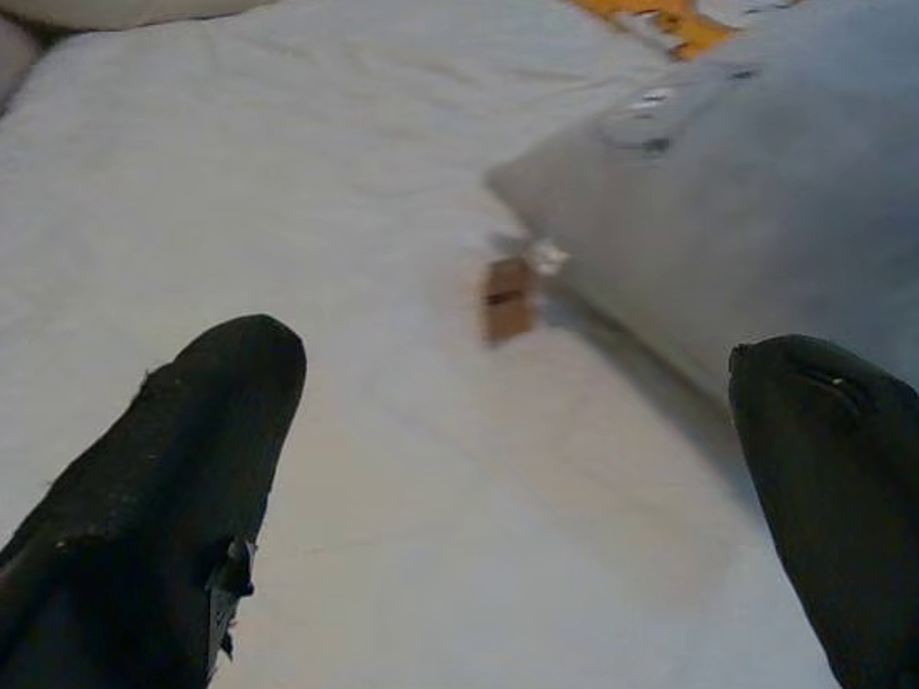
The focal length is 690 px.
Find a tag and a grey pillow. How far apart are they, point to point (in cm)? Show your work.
Tag: at (509, 297), depth ~ 39.5 cm
Grey pillow: at (794, 184), depth ~ 27.6 cm
Difference across the image ~ 11.7 cm
Depth difference = 39.5 - 27.6 = 11.9 cm
Total distance = sqrt(difference across the image**2 + depth difference**2) = sqrt(11.7**2 + 11.9**2) = 16.7 cm
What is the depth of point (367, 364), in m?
0.400
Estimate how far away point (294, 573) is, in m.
0.304
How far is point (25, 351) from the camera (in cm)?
43.9
